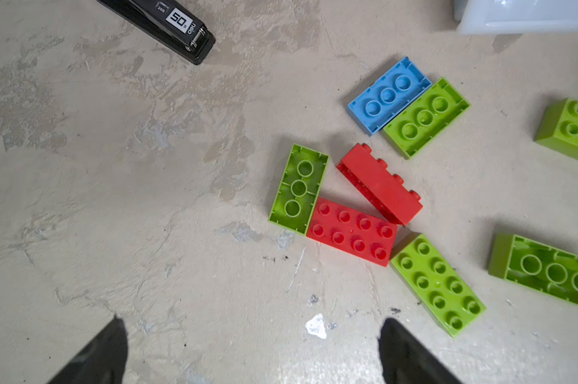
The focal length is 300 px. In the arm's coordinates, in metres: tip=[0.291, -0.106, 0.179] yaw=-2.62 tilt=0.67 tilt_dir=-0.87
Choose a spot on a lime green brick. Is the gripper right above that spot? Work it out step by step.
Lime green brick: at (426, 117)
Where the gripper would land: (276, 264)
Gap right in the image ≈ 0.128 m
Gap up in the image ≈ 0.112 m
Image right, in the arm's axes = (cos(yaw), sin(yaw)) = (cos(-2.62), sin(-2.62)) = (-0.867, -0.498)
Image up, in the arm's axes = (-sin(yaw), cos(yaw)) = (0.498, -0.867)
Move = gap right · image right + gap up · image up = 0.128 · (-0.867, -0.498) + 0.112 · (0.498, -0.867) = (-0.055, -0.161) m
New position = tip + move = (0.291, -0.106) + (-0.055, -0.161) = (0.236, -0.267) m
Length of the move = √((-0.055)² + (-0.161)²) = 0.170 m
Lined up (within 0.02 m)? 0.170 ≥ 0.02, so no
